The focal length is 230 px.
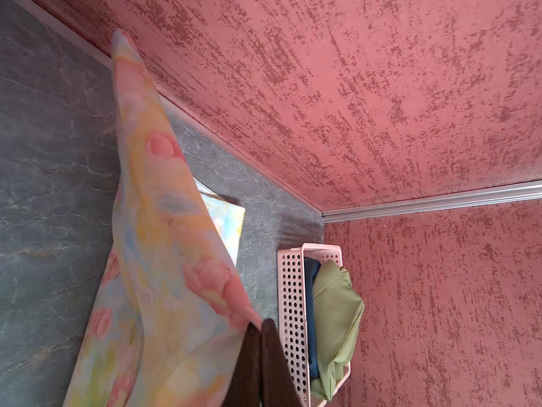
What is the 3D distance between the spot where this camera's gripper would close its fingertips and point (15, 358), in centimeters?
29.5

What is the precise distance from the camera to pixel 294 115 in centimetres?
43.0

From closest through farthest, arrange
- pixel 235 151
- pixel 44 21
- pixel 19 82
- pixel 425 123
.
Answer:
pixel 19 82 < pixel 44 21 < pixel 425 123 < pixel 235 151

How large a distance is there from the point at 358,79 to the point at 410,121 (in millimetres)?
145

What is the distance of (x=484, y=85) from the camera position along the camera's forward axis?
347 mm

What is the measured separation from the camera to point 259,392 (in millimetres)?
65

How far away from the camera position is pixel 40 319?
235mm

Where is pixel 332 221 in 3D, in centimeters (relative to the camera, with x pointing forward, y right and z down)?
(91.6, 24.0, 6.7)

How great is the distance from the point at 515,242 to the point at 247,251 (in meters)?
0.690

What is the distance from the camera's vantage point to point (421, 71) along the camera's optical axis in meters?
0.330

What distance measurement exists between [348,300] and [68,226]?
56.4 cm

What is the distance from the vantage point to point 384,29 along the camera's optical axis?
28.2 cm

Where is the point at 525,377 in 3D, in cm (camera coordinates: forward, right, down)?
(54.5, 57.3, 36.8)

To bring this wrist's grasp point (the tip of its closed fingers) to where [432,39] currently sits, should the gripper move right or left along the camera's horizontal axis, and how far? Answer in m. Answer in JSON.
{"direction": "right", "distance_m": 0.202}

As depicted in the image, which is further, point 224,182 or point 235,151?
point 235,151

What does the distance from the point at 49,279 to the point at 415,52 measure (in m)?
0.513

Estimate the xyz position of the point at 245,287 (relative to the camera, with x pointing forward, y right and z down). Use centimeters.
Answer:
(49.4, -5.6, 16.9)

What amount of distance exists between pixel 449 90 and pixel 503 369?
0.629m

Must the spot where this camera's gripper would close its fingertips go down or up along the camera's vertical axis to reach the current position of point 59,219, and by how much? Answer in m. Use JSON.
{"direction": "up", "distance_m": 0.032}

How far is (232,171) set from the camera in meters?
0.507

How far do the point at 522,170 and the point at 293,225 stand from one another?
55.3 cm

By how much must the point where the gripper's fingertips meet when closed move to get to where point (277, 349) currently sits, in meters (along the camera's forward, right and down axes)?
(-0.019, 0.007, -0.004)

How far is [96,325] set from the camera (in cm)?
25.9

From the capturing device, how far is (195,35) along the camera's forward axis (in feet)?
0.998

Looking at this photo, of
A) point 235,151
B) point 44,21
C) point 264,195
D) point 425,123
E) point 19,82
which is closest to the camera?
point 19,82

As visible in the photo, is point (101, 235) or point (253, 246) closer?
point (101, 235)

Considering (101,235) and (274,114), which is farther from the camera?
(274,114)
